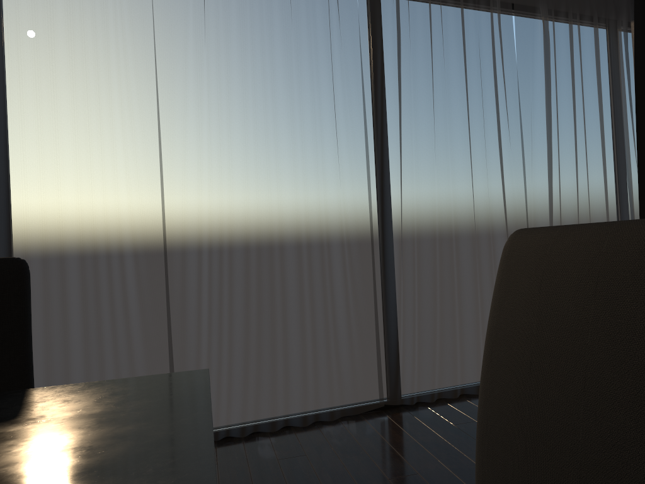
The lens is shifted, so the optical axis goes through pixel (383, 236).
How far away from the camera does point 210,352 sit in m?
2.80

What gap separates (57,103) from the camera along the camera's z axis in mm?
2508

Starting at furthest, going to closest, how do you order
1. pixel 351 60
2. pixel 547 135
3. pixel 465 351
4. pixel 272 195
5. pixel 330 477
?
pixel 547 135, pixel 465 351, pixel 351 60, pixel 272 195, pixel 330 477

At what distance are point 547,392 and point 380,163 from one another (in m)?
2.68

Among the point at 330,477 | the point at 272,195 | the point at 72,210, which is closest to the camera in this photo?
the point at 330,477

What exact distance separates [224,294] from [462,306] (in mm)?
1429

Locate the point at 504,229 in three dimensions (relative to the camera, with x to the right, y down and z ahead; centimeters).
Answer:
(76, -4, 347)

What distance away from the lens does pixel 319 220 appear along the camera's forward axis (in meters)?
3.01

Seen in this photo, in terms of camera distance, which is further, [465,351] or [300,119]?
[465,351]

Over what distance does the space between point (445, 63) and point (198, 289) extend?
199 centimetres

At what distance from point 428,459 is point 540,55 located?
2642 millimetres

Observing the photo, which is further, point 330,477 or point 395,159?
point 395,159

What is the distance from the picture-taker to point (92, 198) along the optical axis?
2.57 metres

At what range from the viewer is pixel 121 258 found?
259cm

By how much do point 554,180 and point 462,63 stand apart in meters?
1.01

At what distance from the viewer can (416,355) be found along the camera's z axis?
326 centimetres

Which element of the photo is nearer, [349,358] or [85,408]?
[85,408]

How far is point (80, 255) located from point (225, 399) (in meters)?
0.99

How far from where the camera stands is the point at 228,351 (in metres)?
2.84

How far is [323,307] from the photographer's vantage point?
3009mm

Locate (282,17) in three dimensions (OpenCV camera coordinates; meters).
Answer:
(-0.54, -1.17, 2.95)

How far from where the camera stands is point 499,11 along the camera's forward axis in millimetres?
3512

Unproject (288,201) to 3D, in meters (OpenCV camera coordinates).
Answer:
(-0.50, -0.18, 2.96)
